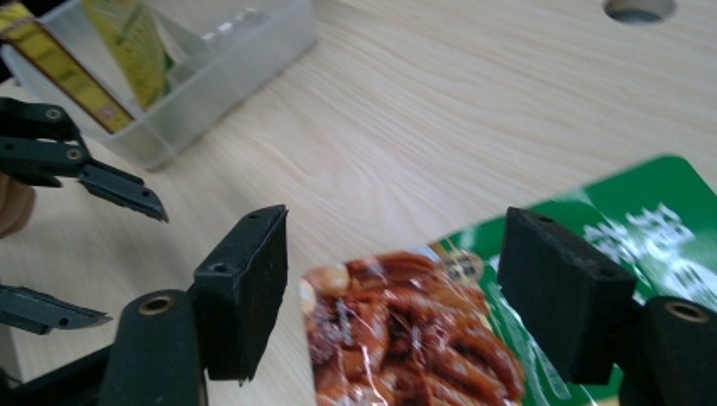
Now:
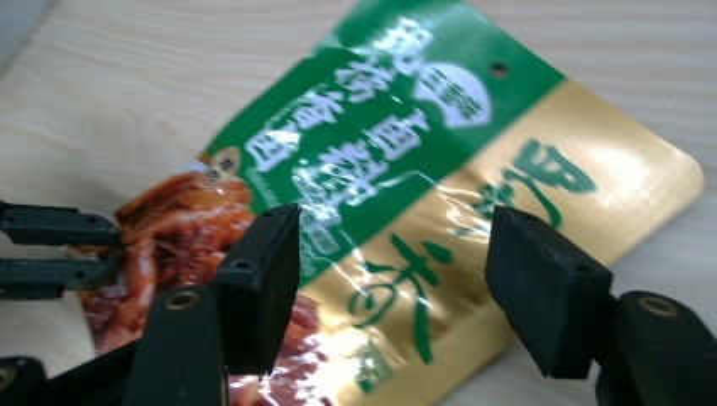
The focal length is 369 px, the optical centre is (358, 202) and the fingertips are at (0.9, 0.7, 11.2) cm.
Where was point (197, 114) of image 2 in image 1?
[432, 203]
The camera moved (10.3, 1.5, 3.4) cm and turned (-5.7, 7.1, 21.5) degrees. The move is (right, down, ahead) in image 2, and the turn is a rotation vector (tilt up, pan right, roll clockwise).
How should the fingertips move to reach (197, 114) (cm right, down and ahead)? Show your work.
In image 1: (432, 203)
Lens distortion: small
With the camera's turn undone = (432, 203) rotated by (5.7, -7.1, -21.5) degrees = (375, 149)
Parallax in x = 375 − 197 = 178 px
Pixels from centre = 375 − 358 = 17 px
Depth = (focal length × move right − pixels from centre × move ahead) / parallax = (369 × 10.3 − 17 × 3.4) / 178 = (3800.7 − 57.8) / 178 = 3742.9 / 178 = 21.0 cm
Right of the camera = (x − centre x) × depth / focal length = (197 − 358) × 21.0 / 369 = -9.2 cm
Down from the camera = (y − centre y) × depth / focal length = (114 − 202) × 21.0 / 369 = -5.0 cm
From the fingertips = (right, down, depth) − fingertips = (-9.2, -5.0, 21.0) − (0.9, 0.7, 11.2) = (-10.1, -5.7, 9.8) cm
Between the fingers? no
